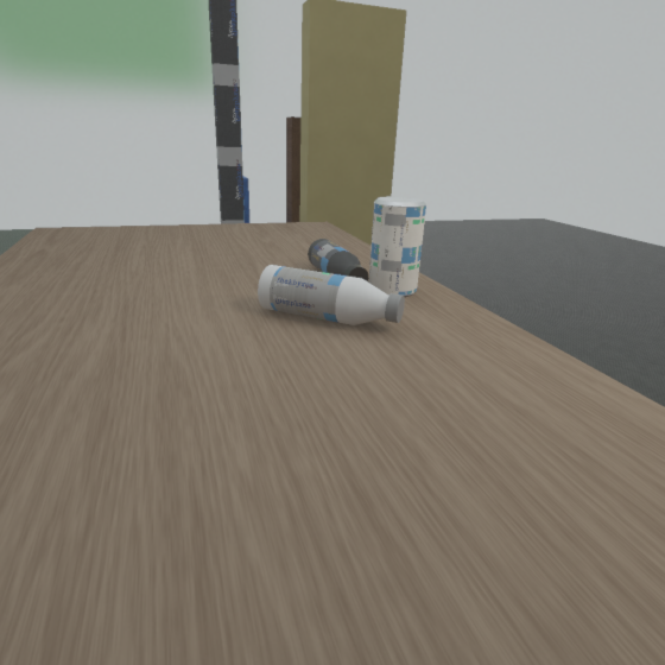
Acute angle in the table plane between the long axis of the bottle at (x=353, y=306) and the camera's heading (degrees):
68
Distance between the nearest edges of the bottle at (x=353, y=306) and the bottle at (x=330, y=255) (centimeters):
6.3
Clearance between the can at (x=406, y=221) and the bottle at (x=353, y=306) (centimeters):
7.9
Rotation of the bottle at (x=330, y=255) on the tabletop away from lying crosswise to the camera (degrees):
69
